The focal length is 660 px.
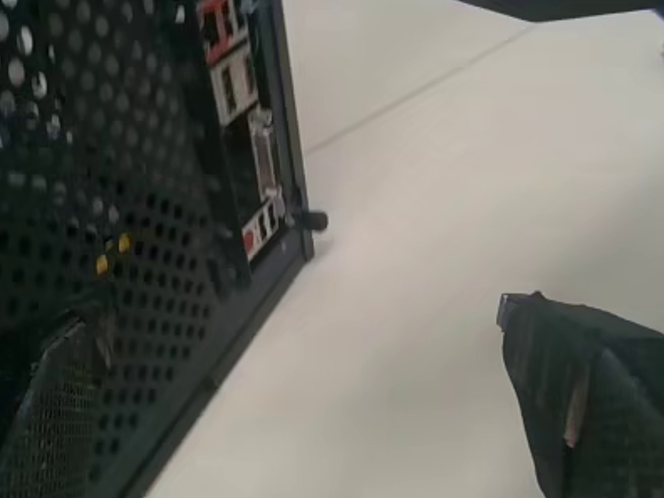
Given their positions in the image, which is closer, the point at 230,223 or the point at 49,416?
the point at 49,416

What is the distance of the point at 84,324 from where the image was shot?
86 millimetres

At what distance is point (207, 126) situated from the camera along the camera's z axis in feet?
0.688

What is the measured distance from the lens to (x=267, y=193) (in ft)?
0.860

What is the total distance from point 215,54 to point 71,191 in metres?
0.076

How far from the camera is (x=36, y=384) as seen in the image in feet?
0.226

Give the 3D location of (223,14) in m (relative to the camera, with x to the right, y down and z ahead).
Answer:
(-0.035, -0.076, 0.212)

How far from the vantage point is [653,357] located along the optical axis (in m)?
0.074

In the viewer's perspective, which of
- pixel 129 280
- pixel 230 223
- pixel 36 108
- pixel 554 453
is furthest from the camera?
pixel 230 223

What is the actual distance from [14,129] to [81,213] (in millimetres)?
30

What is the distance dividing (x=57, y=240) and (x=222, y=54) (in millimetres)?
90

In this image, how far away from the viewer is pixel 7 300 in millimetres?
146

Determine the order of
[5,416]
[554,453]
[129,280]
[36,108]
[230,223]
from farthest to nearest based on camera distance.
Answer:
[230,223]
[129,280]
[36,108]
[554,453]
[5,416]

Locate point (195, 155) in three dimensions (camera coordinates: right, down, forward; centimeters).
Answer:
(-4.4, -3.0, 20.8)

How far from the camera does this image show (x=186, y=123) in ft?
0.661

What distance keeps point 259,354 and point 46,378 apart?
0.196m

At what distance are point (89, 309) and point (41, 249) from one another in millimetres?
71

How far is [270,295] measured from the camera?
0.279m

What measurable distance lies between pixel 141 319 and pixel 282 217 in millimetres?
96

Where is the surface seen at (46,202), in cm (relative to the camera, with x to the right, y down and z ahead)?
(-6.9, -1.1, 15.3)

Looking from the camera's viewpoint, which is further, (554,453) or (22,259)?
(22,259)

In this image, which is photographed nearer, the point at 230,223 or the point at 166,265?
the point at 166,265

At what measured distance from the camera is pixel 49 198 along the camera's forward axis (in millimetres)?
154
